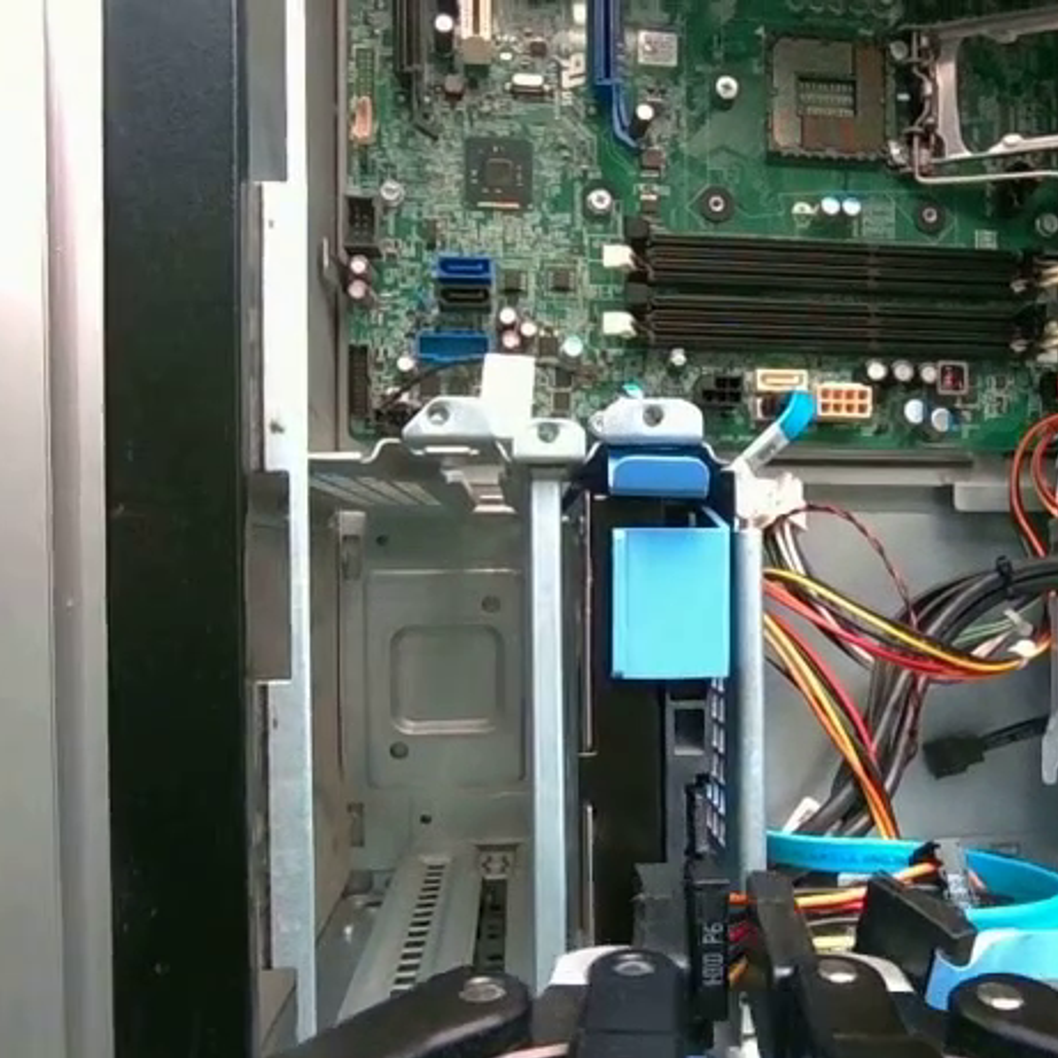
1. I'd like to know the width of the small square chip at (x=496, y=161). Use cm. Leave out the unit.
2.1
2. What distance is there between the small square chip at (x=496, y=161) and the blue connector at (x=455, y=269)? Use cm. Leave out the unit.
3.9
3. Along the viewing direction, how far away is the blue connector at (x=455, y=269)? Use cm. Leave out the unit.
28.4
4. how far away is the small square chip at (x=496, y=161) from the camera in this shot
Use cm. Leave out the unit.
28.9
